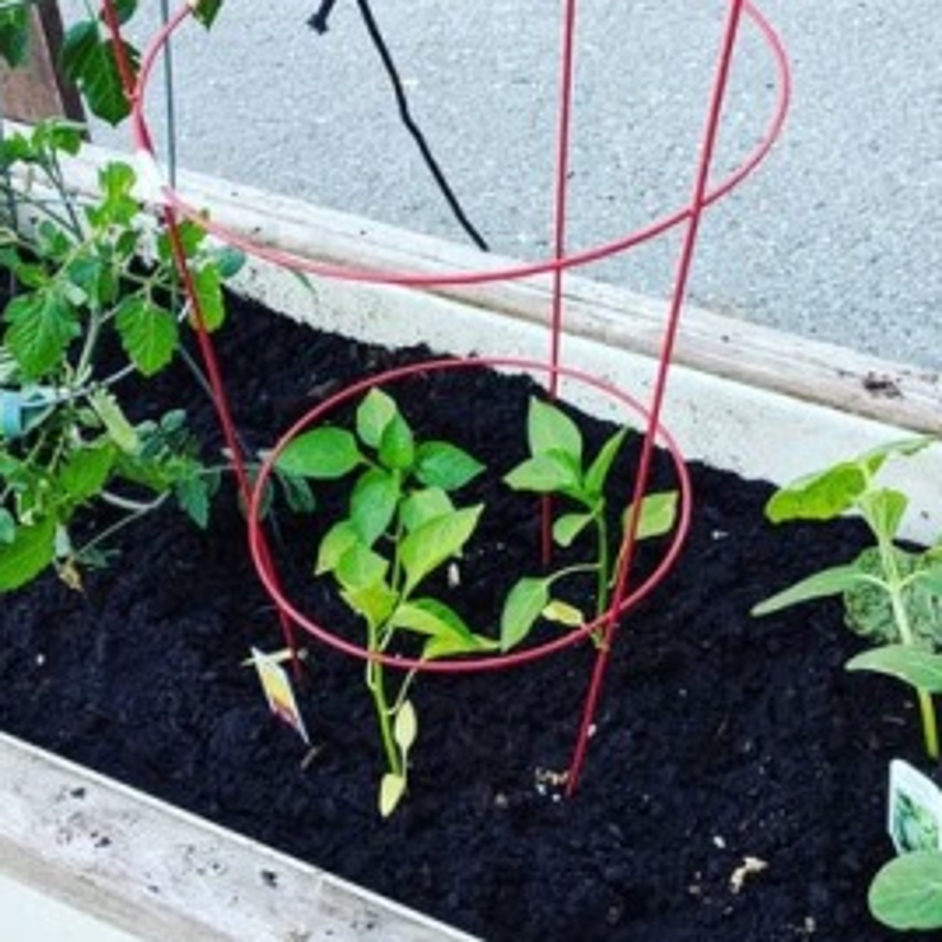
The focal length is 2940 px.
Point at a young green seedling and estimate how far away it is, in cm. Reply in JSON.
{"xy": [393, 555], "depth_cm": 135.4}
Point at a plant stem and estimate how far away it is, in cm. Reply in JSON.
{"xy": [908, 642], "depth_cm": 119.9}
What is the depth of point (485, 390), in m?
1.420
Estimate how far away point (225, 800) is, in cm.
123.3
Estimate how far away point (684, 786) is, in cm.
122.8
